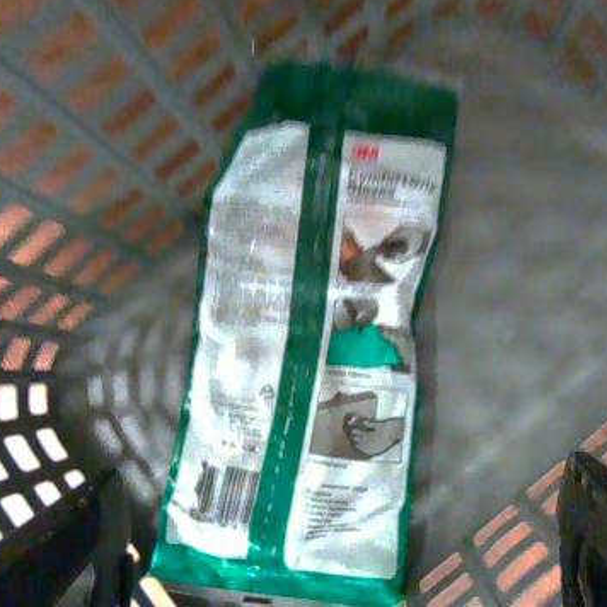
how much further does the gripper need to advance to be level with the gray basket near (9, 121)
131 millimetres.
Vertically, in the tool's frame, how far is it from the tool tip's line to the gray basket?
44 millimetres up.
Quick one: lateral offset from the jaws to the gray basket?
113 millimetres to the left.
